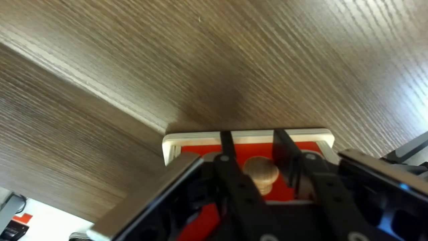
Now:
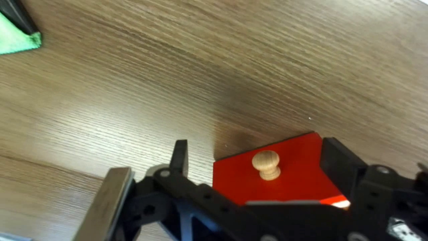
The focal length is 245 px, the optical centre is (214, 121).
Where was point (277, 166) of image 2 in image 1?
moved
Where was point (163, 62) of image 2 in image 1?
out of view
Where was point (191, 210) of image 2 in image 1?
on the gripper
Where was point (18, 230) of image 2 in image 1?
out of view
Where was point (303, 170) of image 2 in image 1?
moved
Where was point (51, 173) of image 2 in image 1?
out of view
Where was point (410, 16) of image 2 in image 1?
out of view
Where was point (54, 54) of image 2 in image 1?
out of view
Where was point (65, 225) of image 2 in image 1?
out of view
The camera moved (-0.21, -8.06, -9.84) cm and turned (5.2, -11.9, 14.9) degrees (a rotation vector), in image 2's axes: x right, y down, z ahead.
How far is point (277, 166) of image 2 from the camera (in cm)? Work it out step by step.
Match in image 1: it moved, so can't triangulate
Depth ~ 22.4 cm
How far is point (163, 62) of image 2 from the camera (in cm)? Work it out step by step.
Match in image 1: out of view, so can't triangulate
Depth ~ 22.3 cm
